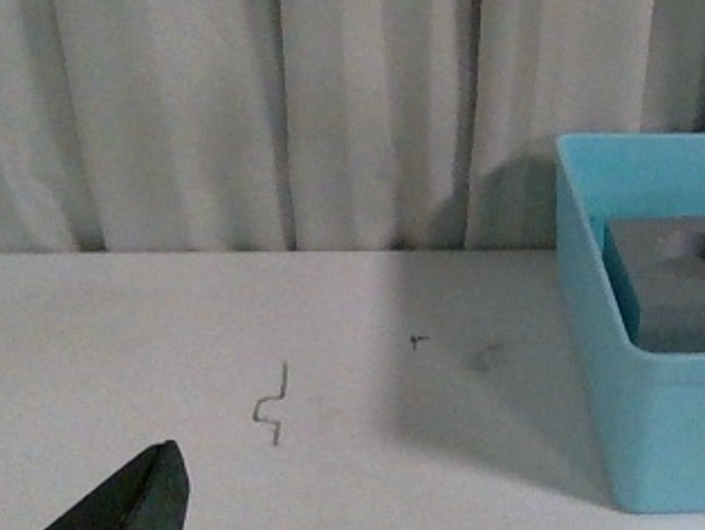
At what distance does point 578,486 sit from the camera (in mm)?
447

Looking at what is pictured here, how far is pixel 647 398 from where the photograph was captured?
381 mm

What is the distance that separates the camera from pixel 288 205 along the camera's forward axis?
2.105 ft

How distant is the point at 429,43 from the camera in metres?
0.55

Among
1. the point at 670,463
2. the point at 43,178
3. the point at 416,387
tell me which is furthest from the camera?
the point at 43,178

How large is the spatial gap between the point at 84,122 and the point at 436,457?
0.31 m

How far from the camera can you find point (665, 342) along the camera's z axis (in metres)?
0.44

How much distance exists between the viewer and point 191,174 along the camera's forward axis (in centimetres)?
61.7

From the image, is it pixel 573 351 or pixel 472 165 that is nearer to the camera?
pixel 573 351

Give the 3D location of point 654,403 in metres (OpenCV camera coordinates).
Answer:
(0.132, 0.060, 0.381)

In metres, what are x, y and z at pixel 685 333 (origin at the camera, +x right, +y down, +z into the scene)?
(0.168, 0.034, 0.436)

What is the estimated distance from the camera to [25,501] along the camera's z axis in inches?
18.25

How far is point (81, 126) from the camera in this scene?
0.60 m

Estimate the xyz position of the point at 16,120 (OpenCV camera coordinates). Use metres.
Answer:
(-0.215, -0.094, 0.604)

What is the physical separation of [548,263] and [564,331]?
0.266 ft

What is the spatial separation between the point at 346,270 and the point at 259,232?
2.80 inches

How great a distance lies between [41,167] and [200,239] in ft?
0.38

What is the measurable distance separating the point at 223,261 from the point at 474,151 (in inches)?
7.65

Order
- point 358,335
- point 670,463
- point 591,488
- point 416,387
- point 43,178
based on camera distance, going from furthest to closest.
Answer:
1. point 43,178
2. point 358,335
3. point 416,387
4. point 591,488
5. point 670,463

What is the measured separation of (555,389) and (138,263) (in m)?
0.31

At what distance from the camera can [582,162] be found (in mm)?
572

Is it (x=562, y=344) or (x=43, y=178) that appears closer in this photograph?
(x=562, y=344)

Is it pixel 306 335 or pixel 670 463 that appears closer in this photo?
pixel 670 463
